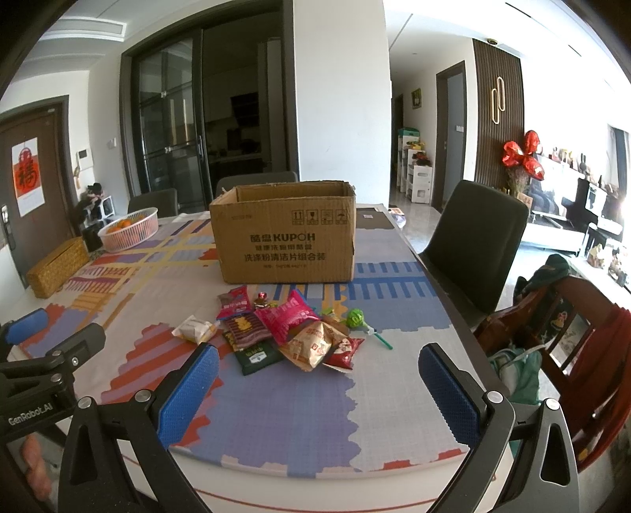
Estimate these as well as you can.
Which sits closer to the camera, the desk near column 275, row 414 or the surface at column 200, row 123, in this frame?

The desk near column 275, row 414.

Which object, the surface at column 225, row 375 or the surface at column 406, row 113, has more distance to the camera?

The surface at column 406, row 113.

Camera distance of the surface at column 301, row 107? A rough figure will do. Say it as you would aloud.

One hundred twenty-six centimetres.

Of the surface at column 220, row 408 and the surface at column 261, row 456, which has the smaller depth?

The surface at column 261, row 456.

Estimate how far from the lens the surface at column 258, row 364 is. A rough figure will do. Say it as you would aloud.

Twenty-seven centimetres.

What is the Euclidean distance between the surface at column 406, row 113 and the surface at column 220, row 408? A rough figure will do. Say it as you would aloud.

Five hundred eleven centimetres.

